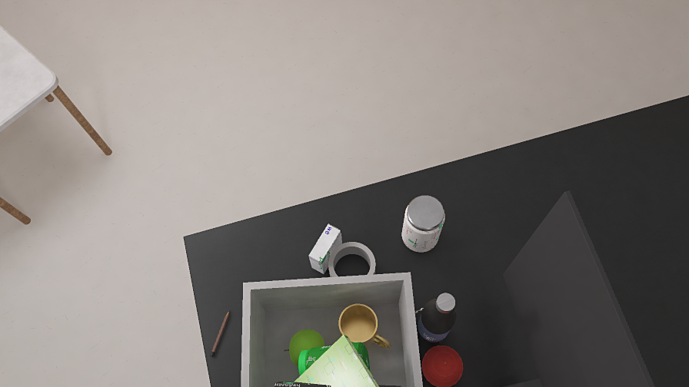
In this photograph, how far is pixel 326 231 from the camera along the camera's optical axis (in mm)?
1149

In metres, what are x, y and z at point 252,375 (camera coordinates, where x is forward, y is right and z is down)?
(0.979, -0.158, 0.315)

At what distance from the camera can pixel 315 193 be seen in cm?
209.5

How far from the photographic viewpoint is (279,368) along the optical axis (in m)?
1.114

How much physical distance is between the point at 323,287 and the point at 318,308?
0.497ft

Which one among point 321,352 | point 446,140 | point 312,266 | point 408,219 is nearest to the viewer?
point 321,352

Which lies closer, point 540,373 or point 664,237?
point 540,373

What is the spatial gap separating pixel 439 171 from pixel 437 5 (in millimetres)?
1410

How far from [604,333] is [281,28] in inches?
79.22

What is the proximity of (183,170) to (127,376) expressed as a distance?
755mm

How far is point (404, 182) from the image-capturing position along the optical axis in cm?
128.0

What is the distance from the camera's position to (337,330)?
114.1cm

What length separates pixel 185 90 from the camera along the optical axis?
2.312m

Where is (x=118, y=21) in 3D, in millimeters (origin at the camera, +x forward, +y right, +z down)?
(2480, -989, -754)

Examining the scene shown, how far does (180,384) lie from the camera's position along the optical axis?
1.823 metres

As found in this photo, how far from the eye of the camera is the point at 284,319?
1.154 metres

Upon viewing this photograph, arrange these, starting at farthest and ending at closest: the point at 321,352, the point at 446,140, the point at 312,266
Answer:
the point at 446,140
the point at 312,266
the point at 321,352

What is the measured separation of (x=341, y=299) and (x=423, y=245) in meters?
0.204

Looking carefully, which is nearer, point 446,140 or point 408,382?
point 408,382

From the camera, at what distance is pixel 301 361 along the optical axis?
1.002 m

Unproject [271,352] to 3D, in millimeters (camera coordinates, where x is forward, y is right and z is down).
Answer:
(1127, -146, 315)

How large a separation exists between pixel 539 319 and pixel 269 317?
0.522m
